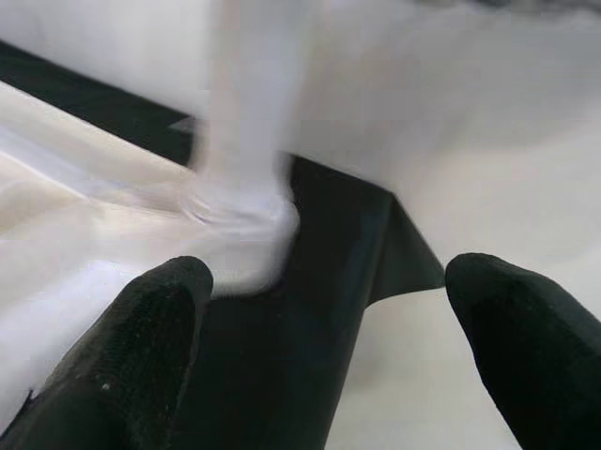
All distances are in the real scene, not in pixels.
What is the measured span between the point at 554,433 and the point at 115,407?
2.74 inches

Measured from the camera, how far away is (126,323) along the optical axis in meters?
0.066

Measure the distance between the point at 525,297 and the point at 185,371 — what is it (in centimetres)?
6.8

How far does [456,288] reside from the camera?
9.5 cm

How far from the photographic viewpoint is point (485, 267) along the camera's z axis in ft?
0.283

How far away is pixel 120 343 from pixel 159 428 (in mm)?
16

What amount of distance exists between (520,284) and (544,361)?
0.015 m

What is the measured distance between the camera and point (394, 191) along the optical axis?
15.80 inches

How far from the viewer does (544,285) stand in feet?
0.242

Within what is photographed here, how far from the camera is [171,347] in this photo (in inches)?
2.82

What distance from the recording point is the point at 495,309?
0.257 feet

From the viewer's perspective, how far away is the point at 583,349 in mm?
61

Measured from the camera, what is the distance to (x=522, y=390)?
0.231 ft

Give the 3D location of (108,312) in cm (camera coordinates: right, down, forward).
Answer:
(-3.6, 1.6, 7.0)

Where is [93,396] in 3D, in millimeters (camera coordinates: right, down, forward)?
(-31, 25, 55)

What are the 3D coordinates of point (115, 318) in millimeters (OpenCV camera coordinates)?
(-33, 17, 67)
